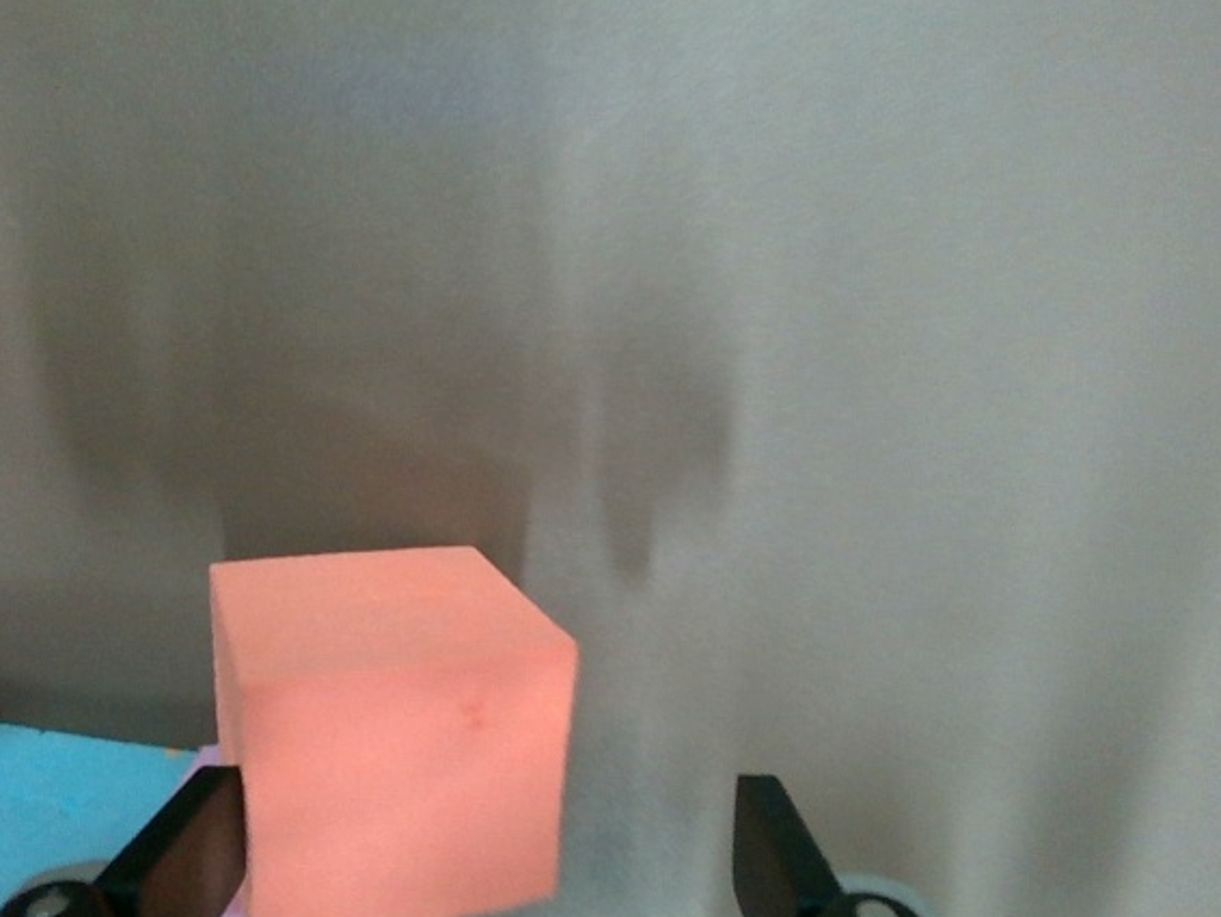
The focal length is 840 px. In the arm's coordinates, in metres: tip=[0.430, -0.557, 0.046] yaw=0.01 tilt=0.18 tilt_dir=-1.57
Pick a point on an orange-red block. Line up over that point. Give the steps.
Orange-red block: at (398, 762)
Where the gripper would land: (491, 816)
Offset right in the image ≈ -0.016 m
Offset up in the image ≈ 0.017 m
Image right, in the arm's axes = (cos(yaw), sin(yaw)) = (cos(0.01), sin(0.01)) = (1.000, 0.010)
Image up, in the arm's axes = (-sin(yaw), cos(yaw)) = (-0.010, 1.000)
Move = offset right × image right + offset up × image up = -0.016 × (1.000, 0.010) + 0.017 × (-0.010, 1.000) = (-0.016, 0.017) m
New position = tip + move = (0.430, -0.557) + (-0.016, 0.017) = (0.414, -0.540) m
Distance to move = √((-0.016)² + 0.017²) = 0.023 m
Lined up before moving (within 0.02 m)? 0.023 ≥ 0.02, so no
